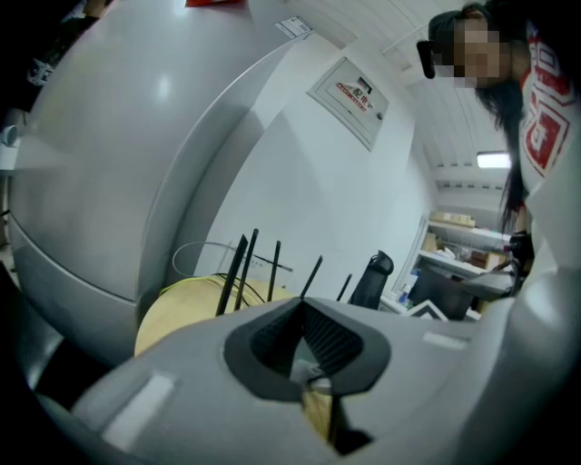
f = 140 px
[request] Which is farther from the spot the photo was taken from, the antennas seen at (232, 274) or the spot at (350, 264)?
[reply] spot at (350, 264)
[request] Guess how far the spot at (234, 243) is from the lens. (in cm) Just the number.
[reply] 51.5
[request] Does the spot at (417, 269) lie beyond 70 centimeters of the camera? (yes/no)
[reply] Yes.
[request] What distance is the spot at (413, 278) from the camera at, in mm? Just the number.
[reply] 1195
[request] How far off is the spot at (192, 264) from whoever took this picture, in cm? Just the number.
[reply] 61.8
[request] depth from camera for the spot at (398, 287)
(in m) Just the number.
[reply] 1.329
